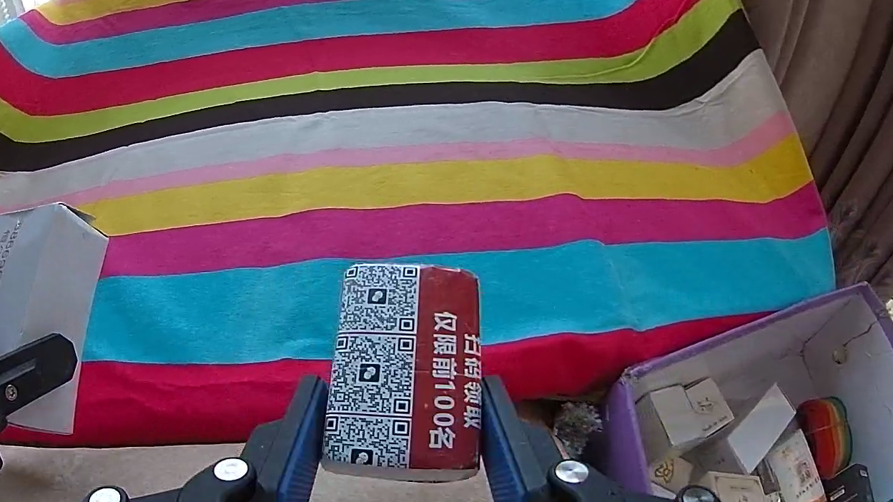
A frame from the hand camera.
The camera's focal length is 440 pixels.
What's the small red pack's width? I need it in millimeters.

38

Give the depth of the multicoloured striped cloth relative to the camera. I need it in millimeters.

323

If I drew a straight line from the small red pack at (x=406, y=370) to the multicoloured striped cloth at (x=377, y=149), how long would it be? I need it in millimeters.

247

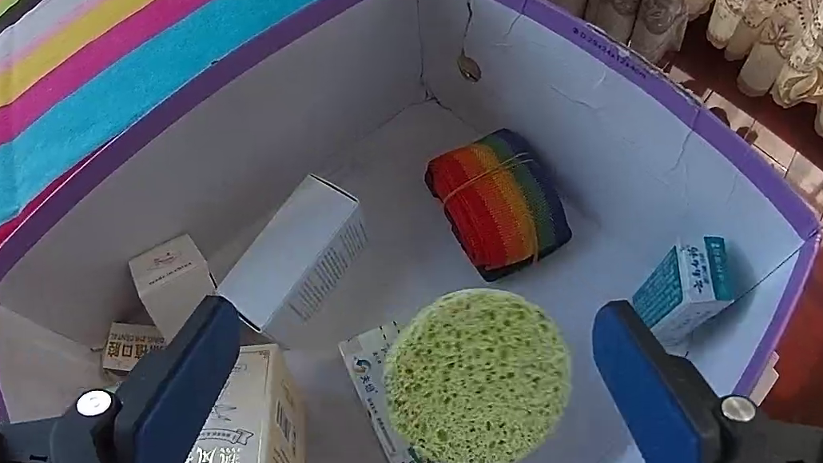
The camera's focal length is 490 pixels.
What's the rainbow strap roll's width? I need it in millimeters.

63

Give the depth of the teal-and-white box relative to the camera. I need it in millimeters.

188

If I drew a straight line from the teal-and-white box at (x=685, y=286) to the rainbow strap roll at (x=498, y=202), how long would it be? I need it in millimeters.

108

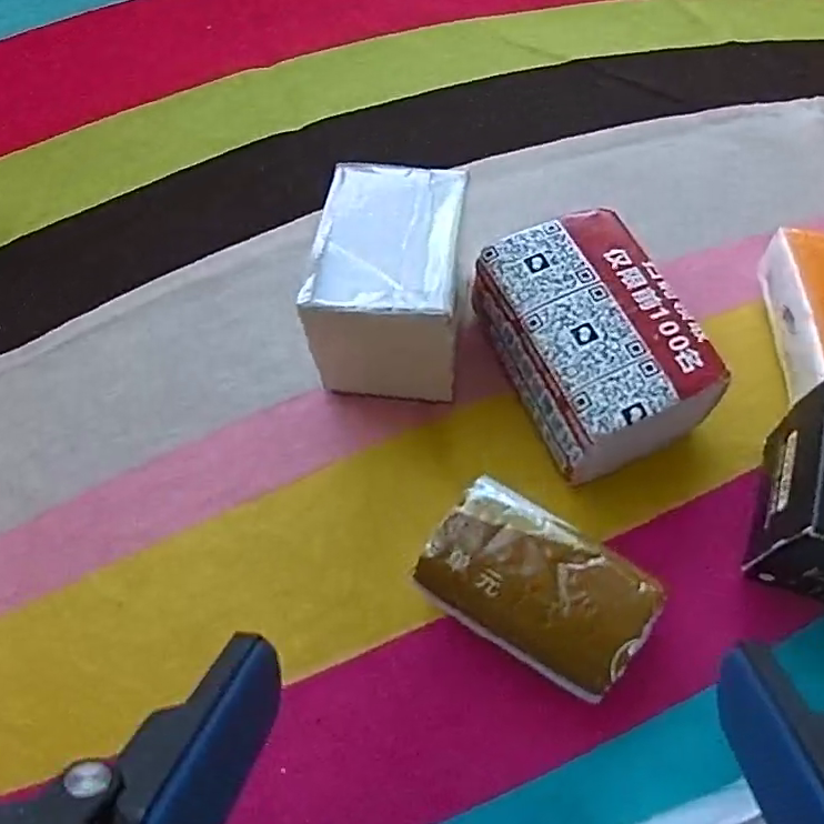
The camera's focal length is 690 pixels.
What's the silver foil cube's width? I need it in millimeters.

34

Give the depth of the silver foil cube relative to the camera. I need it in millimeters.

139

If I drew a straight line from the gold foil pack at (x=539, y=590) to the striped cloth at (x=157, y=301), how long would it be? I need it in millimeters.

141

